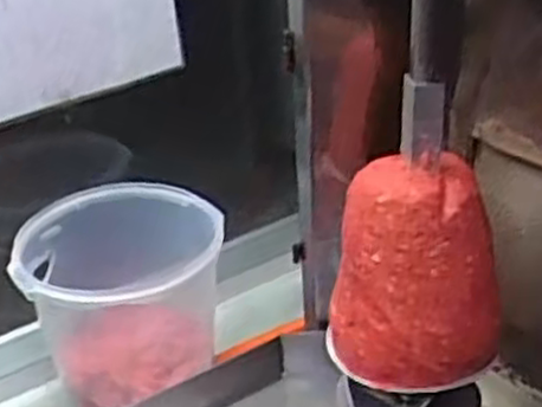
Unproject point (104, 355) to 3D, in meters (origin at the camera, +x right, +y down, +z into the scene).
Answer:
(-0.166, 0.152, 0.877)

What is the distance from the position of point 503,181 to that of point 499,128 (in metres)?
0.043

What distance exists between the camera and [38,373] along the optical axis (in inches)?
38.03

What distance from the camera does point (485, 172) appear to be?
2.384ft

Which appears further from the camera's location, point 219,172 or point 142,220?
point 219,172

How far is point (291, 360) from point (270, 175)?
0.621 metres

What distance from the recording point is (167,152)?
1.361m

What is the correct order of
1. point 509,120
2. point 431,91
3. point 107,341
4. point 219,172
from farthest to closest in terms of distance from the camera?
point 219,172 > point 107,341 > point 509,120 > point 431,91

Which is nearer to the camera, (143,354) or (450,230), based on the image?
(450,230)

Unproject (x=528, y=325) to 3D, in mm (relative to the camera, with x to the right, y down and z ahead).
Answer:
(220, 105, 759)

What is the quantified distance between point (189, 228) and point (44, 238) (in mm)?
165

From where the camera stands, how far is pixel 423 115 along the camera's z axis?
1.957 feet

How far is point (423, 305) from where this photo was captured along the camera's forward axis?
2.052 ft

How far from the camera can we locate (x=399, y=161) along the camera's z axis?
629 mm

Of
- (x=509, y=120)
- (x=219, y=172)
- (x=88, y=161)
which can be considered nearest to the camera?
(x=509, y=120)

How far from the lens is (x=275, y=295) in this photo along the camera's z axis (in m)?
1.092

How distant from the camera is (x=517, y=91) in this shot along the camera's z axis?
26.54 inches

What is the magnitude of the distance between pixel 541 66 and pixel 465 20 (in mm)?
76

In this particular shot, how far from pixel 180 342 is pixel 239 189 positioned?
2.049ft

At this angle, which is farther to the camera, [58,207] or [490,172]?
[58,207]

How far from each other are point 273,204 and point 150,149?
0.305 meters

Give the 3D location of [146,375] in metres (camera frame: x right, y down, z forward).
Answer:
(-0.126, 0.173, 0.884)

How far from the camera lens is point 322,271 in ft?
3.296
